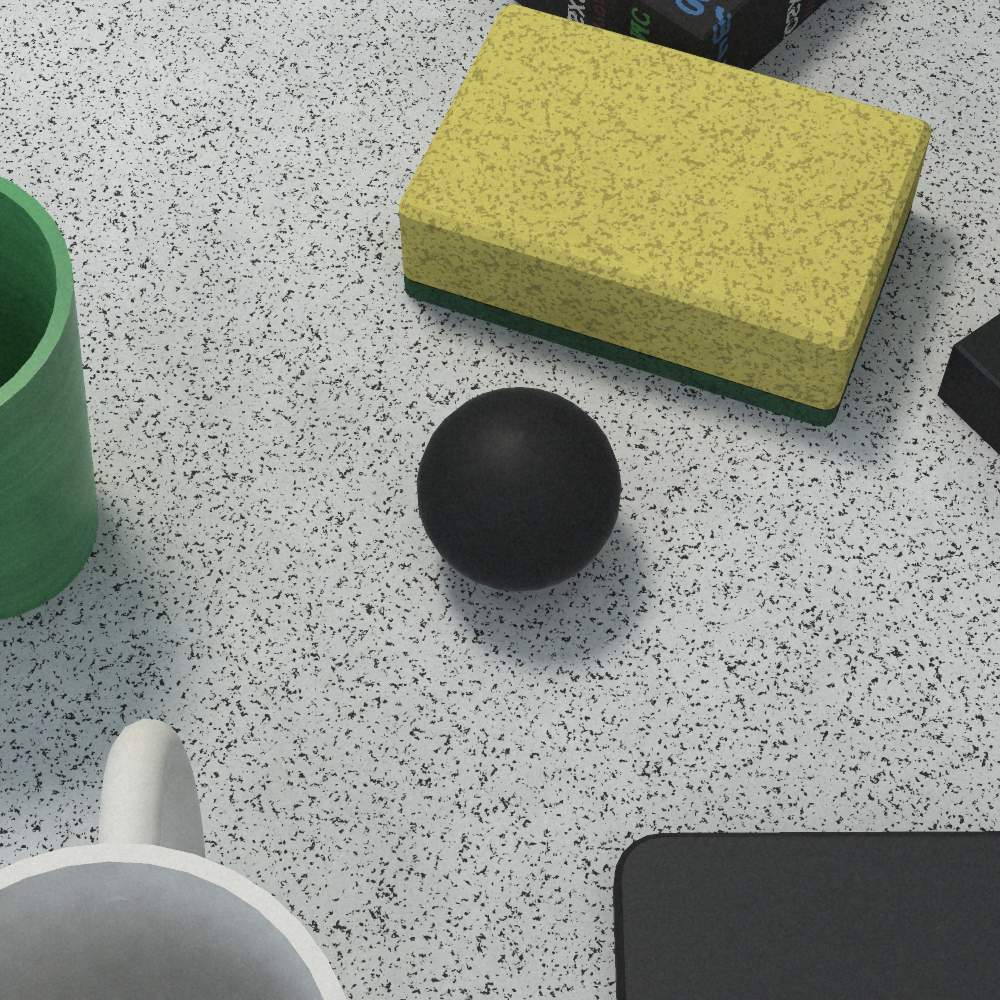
Point <672, 198> — depth? No need to be exact.
=> 18 inches
Let me know the depth of the sponge seen at <663, 211>. No need to be exact.
=> 18 inches
I'd like the distance from the camera to point <682, 276>. No need to be exact.
=> 18 inches
what is distance of the ball seen at <518, 489> to the camera
No need to be exact.
=> 16 inches
How far is point <95, 470> from where the picture was taken? No need to be exact.
=> 18 inches
how far apart the ball seen at <518, 489> and point <672, 198>
No need to be exact.
=> 3 inches
What's the depth to point <329, 522>? No need to be exact.
=> 18 inches
